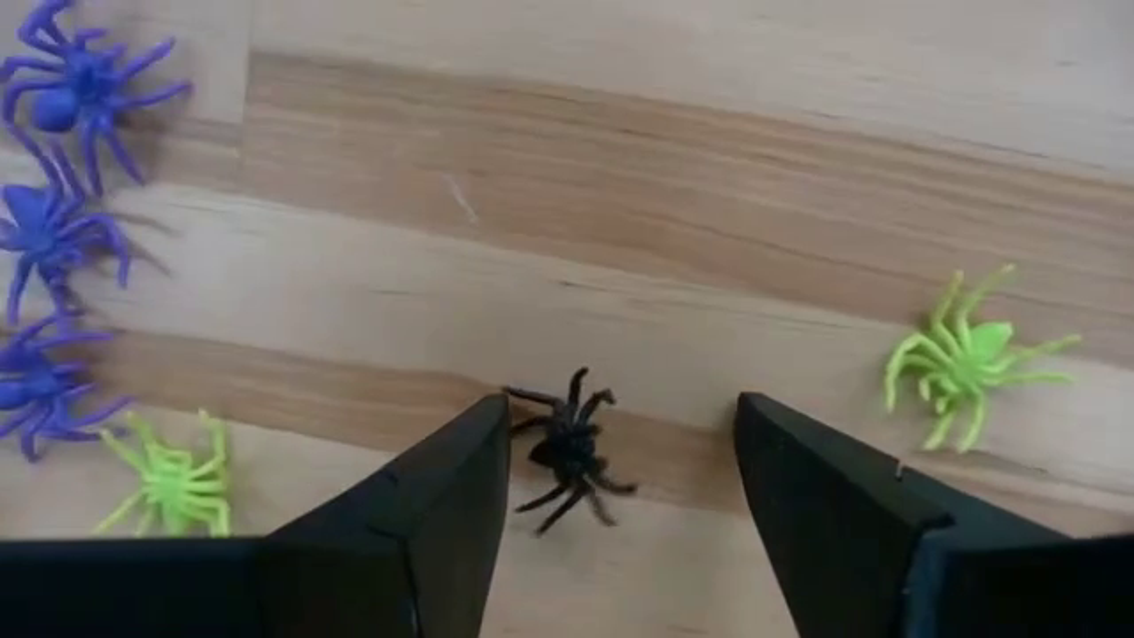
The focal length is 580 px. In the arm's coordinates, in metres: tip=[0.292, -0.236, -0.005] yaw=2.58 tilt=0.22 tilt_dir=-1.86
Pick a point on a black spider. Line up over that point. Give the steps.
Black spider: at (567, 447)
Spot straight below the gripper: (633, 412)
Gap right in the picture ≈ -0.013 m
Gap up in the picture ≈ -0.007 m
Picture right, in the arm's axes = (cos(yaw), sin(yaw)) = (cos(2.58), sin(2.58)) = (-0.846, 0.533)
Picture up, in the arm's axes = (-sin(yaw), cos(yaw)) = (-0.533, -0.846)
Move = gap right · picture right + gap up · picture up = -0.013 · (-0.846, 0.533) + (-0.007) · (-0.533, -0.846) = (0.015, -0.001) m
Goal = tip + move = (0.292, -0.236) + (0.015, -0.001) = (0.307, -0.237) m
Length of the move = √(0.015² + (-0.001)²) = 0.015 m
Lined up to begin with (within 0.02 m)? 0.015 < 0.02, so yes
